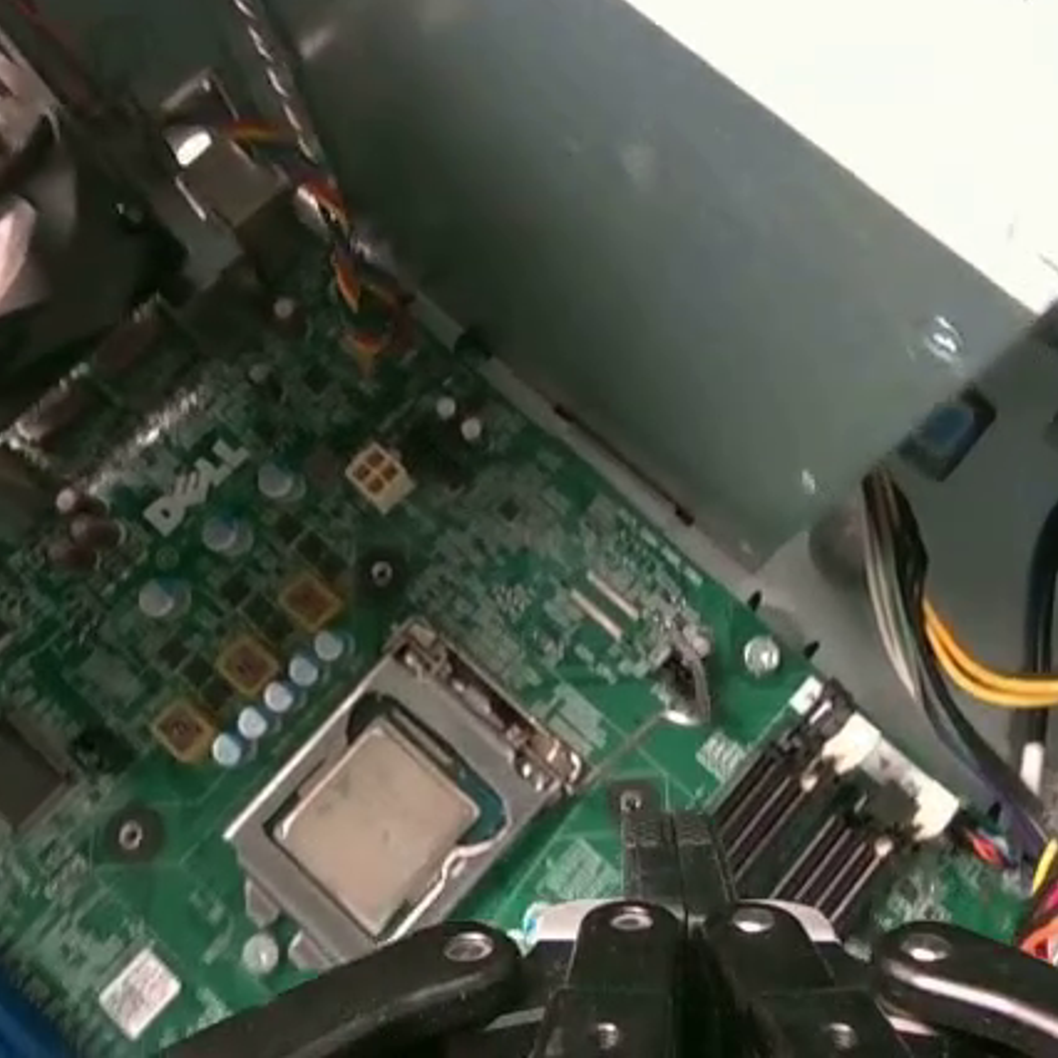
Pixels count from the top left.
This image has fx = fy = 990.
1. With the gripper opened to 1 centimetre, will the small square silver-topped cpu at (381,820) fit between the fingers? True or false?
false
